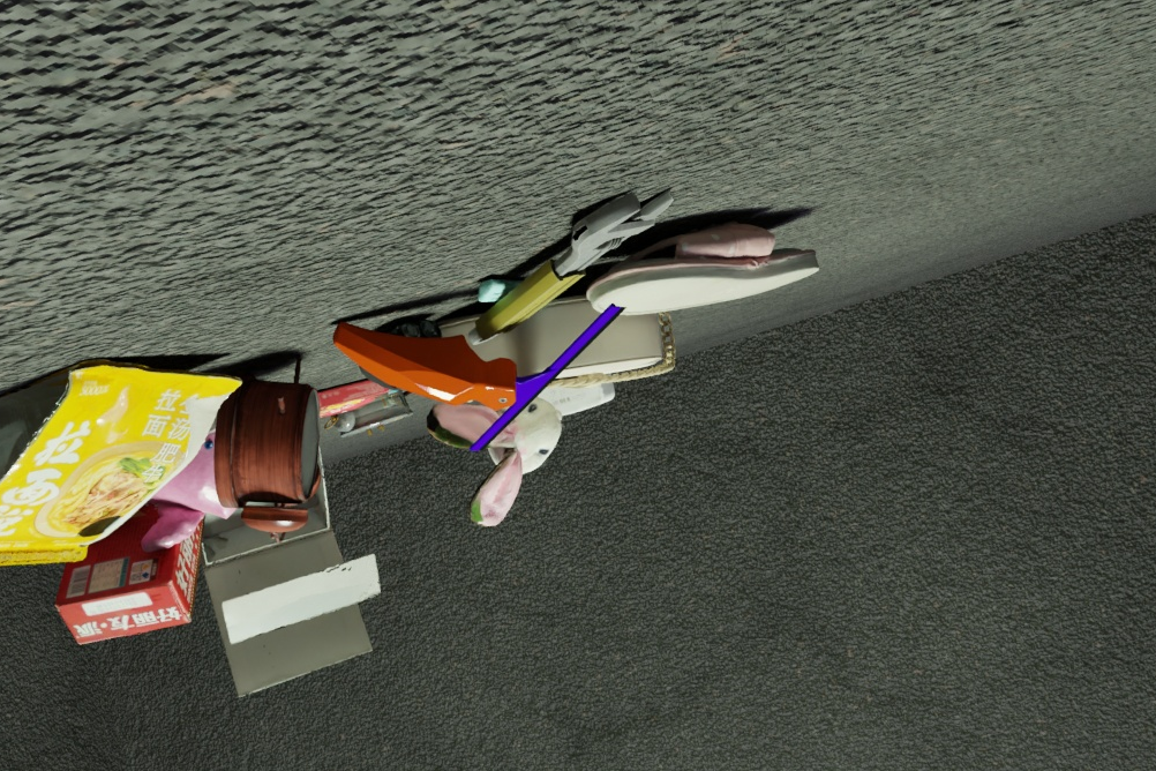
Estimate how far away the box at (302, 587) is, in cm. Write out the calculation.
Edges: (212, 519), (271, 687)
Real size parallel to the image plane ≈ 21.2 cm
Size in pixels = √((271 - 212)² + (687 - 519)²) = 178 px
Focal length ≈ 1060 px
Distance from the camera = focal length · real size / size in pixels = 1060 · 21.2 / 178 = 126.2 cm
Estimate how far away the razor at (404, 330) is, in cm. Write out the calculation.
Edges: (365, 374), (429, 314)
Real size parallel to the image plane ≈ 7.9 cm
Size in pixels = √((429 - 365)² + (374 - 314)²) = 88 px
Distance from the camera = focal length · real size / size in pixels = 1060 · 7.9 / 88 = 95.2 cm
